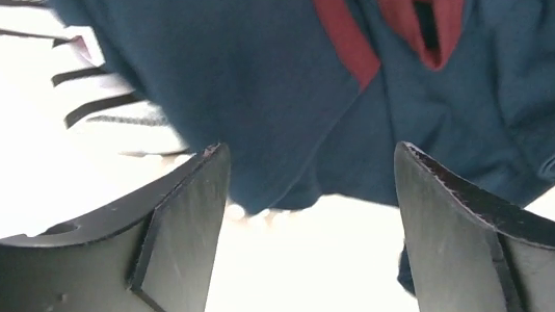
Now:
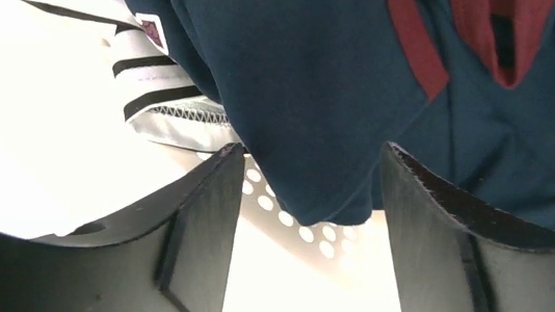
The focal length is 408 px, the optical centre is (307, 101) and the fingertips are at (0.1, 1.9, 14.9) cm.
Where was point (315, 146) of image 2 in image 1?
[253, 139]
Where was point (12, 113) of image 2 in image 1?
out of view
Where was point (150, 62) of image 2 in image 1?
[86, 74]
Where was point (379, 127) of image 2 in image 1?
[315, 117]
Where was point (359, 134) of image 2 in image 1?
[295, 125]
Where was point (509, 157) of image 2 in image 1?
[447, 134]
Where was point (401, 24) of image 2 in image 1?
[328, 18]
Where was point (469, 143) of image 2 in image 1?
[408, 124]
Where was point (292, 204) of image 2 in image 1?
[238, 194]
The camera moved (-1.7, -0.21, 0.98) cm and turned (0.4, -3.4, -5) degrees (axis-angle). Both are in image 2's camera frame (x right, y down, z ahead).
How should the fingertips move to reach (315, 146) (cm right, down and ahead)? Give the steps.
Match in image 1: (253, 139)
Lens distortion: small
Without the rotation = (253, 139) rotated by (-0.4, 3.4, 5) degrees = (274, 138)
Disparity in x = 274 − 315 = -41 px
Pixels from centre = 274 − 307 = -33 px
Depth = (focal length × move right − pixels from centre × move ahead) / disparity = (408 × (-1.7) − (-33) × 0.98) / (-41) = (-693.6 − (-32.34)) / (-41) = -661.26 / (-41) = 16.1 cm
Right of the camera = (x − centre x) × depth / focal length = (315 − 307) × 16.1 / 408 = 0.3 cm
Down from the camera = (y − centre y) × depth / focal length = (146 − 101) × 16.1 / 408 = 1.8 cm
From the fingertips = (right, down, depth) − fingertips = (0.3, 1.8, 16.1) − (0.1, 1.9, 14.9) = (0.2, -0.1, 1.2) cm
Would the fingertips close on that exact spot? maybe
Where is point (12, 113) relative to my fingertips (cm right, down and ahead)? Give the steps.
Match in image 1: out of view, so can't triangulate
Estimated depth ≈ 26.3 cm
Right of the camera ≈ -19.3 cm
Down from the camera ≈ 0.8 cm
From the fingertips = (right, down, depth) − fingertips = (-19.3, 0.8, 26.3) − (0.1, 1.9, 14.9) = (-19.4, -1.1, 11.4) cm
Would the fingertips close on that exact spot? no
